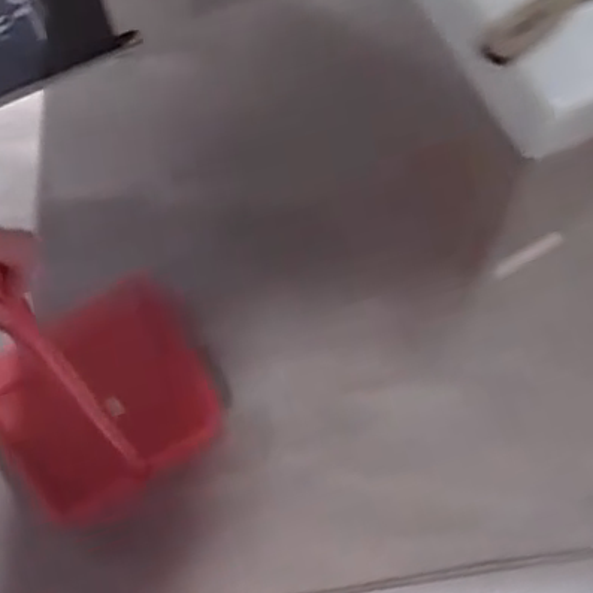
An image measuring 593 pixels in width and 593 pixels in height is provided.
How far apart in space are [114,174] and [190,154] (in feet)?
0.421

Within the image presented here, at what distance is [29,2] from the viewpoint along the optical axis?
143.2 cm

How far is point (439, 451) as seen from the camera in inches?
45.05

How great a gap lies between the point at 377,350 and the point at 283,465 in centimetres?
21.3

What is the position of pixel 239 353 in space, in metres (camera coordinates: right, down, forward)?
(-0.084, 0.083, 1.281)

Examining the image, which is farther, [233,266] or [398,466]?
[233,266]

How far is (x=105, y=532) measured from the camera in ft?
3.743

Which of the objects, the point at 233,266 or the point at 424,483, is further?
the point at 233,266

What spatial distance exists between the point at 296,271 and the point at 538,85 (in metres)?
0.917

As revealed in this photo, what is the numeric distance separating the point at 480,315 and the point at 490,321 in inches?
0.72

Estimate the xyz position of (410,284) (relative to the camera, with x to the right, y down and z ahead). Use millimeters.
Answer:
(170, -18, 1290)

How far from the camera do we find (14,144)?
129.3cm

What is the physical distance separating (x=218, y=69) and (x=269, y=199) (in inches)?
9.23

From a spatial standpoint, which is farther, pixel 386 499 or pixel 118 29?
pixel 118 29

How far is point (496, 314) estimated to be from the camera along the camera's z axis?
119.5 cm

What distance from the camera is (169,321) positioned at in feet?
3.569

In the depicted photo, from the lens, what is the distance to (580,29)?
45.0 cm

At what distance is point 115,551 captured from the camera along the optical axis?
1.133 metres

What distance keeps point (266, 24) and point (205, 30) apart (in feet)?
0.333

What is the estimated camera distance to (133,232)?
1.380m

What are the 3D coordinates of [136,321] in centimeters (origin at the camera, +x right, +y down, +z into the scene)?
(-20.2, 3.2, 109.7)
